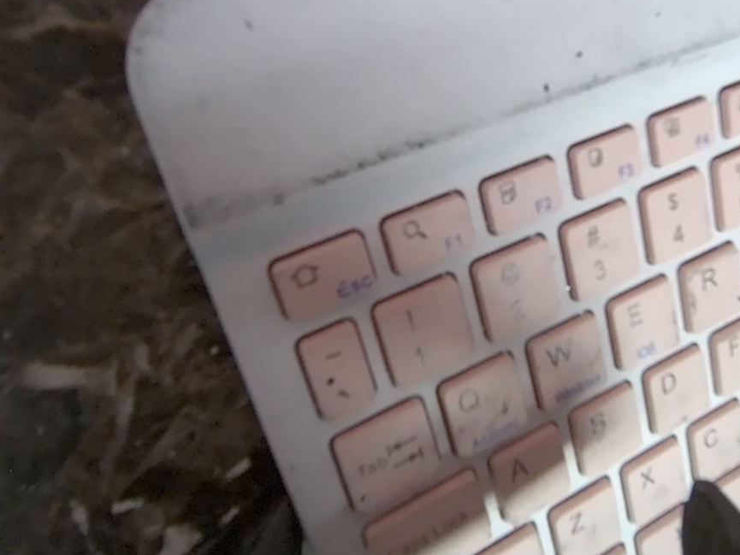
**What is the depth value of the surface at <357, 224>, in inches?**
3.5

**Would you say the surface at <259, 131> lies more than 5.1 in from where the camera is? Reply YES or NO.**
NO

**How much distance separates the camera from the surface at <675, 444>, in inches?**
4.4

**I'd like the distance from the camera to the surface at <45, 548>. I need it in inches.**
4.1

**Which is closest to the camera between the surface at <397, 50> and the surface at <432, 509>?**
surface at <397, 50>

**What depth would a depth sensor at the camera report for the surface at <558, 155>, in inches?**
3.5

